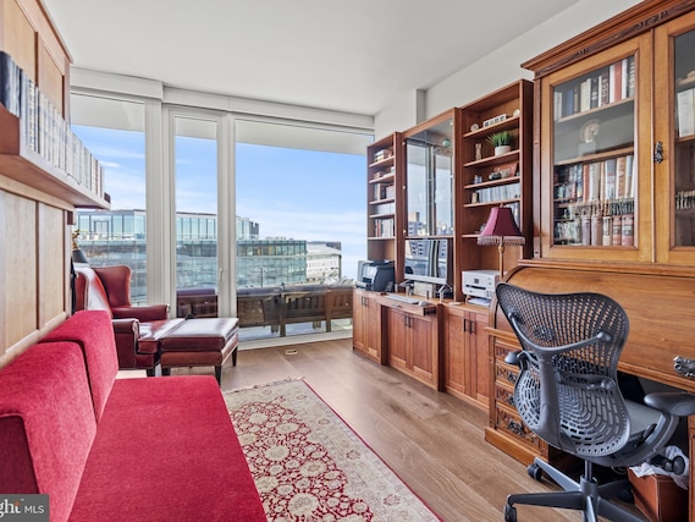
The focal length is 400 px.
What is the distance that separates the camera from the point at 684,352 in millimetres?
1489

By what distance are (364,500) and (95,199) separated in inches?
72.0

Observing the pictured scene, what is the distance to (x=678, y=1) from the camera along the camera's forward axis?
5.38ft

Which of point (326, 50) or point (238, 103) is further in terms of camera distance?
point (238, 103)

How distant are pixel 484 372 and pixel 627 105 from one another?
183cm

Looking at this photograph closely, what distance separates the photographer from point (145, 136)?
4.09 m

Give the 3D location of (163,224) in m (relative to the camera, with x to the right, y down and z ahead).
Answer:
(-1.94, -0.39, 4.21)

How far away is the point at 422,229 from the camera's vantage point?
3801 mm

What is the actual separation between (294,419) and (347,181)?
3.33 m

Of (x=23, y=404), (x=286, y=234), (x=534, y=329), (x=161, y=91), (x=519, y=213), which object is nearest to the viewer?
(x=23, y=404)

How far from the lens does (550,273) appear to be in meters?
2.17

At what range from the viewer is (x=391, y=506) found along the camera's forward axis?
1.79 metres

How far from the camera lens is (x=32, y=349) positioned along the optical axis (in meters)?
1.41

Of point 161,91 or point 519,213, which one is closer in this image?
point 519,213

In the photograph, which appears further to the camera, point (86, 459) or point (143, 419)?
point (143, 419)

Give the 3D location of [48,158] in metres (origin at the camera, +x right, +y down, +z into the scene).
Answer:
(-0.83, -0.28, 1.11)

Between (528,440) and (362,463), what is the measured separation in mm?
909

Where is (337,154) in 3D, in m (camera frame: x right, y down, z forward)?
(-0.13, -1.38, 5.15)

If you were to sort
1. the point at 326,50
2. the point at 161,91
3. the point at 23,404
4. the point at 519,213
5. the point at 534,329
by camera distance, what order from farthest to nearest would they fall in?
1. the point at 161,91
2. the point at 326,50
3. the point at 519,213
4. the point at 534,329
5. the point at 23,404

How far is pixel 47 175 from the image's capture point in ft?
3.73

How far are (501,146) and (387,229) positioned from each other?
5.67ft

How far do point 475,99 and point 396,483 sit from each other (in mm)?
2926

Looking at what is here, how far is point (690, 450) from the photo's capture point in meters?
1.44
